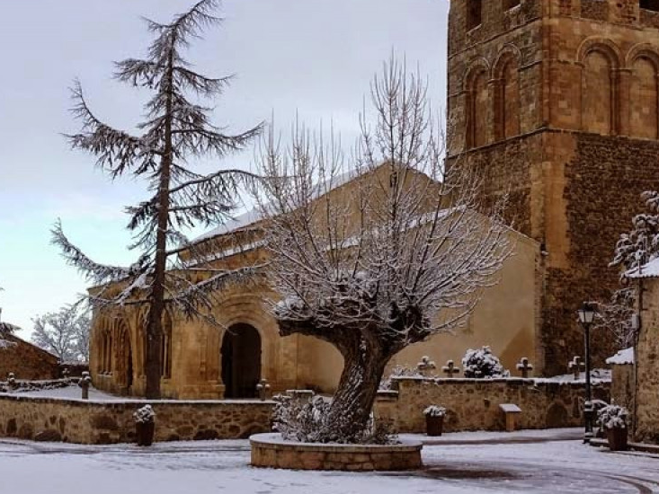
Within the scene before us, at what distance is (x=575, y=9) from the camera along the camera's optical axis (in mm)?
36519

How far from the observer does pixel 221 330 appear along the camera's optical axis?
112 feet

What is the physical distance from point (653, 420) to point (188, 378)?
1578 cm

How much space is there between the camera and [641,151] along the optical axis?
37136 millimetres

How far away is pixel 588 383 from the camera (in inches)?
1062

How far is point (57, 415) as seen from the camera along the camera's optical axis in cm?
2201

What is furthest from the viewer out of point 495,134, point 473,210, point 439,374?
point 495,134

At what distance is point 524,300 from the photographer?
3457cm

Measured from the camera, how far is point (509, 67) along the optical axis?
3802 cm

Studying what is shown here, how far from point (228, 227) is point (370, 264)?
24395 millimetres

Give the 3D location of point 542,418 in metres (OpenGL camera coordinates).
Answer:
(5.53, -4.45, -28.25)

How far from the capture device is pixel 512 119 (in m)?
37.6

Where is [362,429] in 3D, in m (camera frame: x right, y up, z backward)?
(0.52, -2.89, -17.05)

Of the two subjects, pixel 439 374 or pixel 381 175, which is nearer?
pixel 381 175

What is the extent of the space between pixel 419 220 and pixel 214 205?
8.04m

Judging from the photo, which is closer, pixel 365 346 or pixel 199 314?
pixel 365 346

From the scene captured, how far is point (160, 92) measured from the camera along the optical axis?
25.1 metres

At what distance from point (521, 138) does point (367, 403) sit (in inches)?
841

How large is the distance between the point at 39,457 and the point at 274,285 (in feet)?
17.5

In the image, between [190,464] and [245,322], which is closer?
[190,464]

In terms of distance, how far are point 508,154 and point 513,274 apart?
5.10 meters

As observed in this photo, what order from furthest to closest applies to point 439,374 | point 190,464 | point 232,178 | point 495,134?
point 495,134
point 439,374
point 232,178
point 190,464

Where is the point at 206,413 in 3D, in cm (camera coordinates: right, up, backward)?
(-261, -353, -2266)
